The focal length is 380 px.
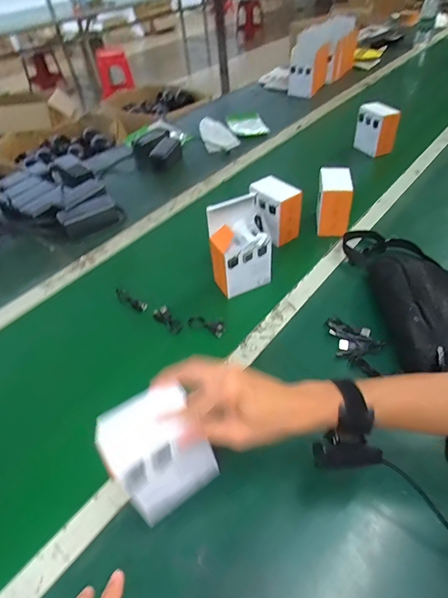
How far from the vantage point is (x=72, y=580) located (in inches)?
16.27

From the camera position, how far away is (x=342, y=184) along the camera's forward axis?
883 mm

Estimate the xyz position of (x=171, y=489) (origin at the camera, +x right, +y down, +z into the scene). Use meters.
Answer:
(-0.060, 0.219, 0.428)

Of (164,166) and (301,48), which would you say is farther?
(301,48)

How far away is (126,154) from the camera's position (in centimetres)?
124.6

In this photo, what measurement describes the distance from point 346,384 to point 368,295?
32.3 cm

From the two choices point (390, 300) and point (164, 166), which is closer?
point (390, 300)

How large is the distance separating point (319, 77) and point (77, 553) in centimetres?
175.3

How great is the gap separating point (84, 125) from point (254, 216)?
185.0 cm

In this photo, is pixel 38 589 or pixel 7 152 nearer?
pixel 38 589

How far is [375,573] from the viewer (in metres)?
0.398

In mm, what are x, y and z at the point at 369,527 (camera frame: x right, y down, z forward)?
(171, 270, 431)

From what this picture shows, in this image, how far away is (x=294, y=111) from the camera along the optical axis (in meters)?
1.628

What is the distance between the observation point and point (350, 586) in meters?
0.395

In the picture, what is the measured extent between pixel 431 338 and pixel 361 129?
818 millimetres

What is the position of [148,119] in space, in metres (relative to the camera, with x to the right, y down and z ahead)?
(-0.394, -0.934, 2.076)

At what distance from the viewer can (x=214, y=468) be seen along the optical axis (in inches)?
17.59

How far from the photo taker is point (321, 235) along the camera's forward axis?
88.6cm

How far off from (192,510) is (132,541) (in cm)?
7.6

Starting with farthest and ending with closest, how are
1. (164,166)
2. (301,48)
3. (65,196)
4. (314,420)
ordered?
(301,48)
(164,166)
(65,196)
(314,420)

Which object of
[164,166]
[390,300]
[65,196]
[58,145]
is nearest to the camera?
[390,300]

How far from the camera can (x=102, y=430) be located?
398mm

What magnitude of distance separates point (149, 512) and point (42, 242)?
2.304ft
